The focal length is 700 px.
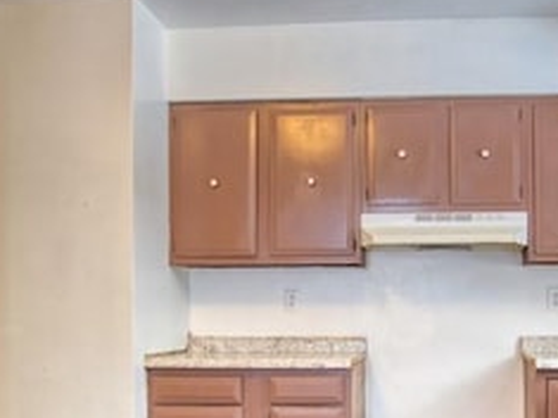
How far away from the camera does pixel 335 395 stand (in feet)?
9.76

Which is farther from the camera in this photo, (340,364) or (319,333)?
(319,333)

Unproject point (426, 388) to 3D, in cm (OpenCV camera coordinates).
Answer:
(74, 90, 336)

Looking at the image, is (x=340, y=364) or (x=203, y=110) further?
(x=203, y=110)

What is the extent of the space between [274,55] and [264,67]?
7cm

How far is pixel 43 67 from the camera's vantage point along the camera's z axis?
11.0 ft

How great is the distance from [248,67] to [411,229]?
116 centimetres

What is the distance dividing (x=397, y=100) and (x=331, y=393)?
1404 mm

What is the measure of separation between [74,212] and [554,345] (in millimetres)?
2310

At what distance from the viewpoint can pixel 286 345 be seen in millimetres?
3523

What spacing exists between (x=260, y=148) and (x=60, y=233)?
0.97 metres

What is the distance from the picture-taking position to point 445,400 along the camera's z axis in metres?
3.33

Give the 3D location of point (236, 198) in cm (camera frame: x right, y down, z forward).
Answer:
(-18, -3, 344)

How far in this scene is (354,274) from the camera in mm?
3520

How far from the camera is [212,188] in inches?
137

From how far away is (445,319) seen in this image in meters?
3.40

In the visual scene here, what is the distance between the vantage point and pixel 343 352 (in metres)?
3.39

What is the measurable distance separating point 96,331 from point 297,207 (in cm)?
106

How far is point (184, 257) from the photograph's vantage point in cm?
347

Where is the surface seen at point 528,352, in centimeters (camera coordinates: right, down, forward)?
(120, 69, 316)
